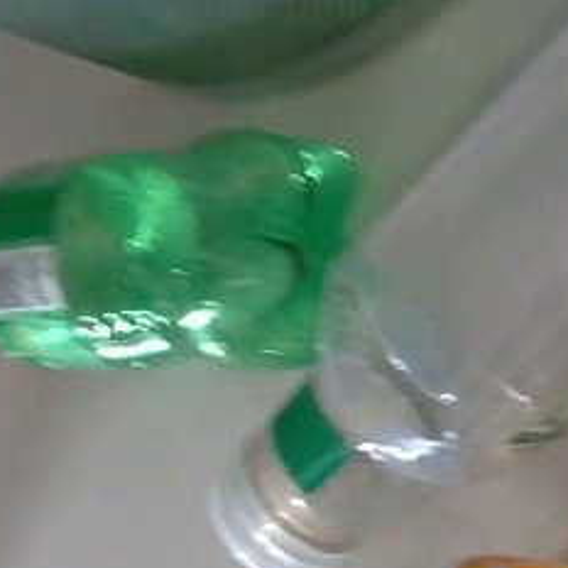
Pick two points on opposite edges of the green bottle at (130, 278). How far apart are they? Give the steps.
Actual size: about 5.6 cm
Edges: (130, 153), (130, 366)
Size in pixels = 366 - 153 = 213 px
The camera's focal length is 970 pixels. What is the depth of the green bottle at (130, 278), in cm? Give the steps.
Distance from the camera = focal length * actual size / size in pixels = 970 * 5.6 / 213 = 25.5 cm
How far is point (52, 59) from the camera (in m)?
0.340
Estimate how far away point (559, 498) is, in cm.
23.9
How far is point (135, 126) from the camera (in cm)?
31.7
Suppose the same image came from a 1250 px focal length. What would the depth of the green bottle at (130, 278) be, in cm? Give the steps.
Distance from the camera = focal length * actual size / size in pixels = 1250 * 5.6 / 213 = 32.9 cm
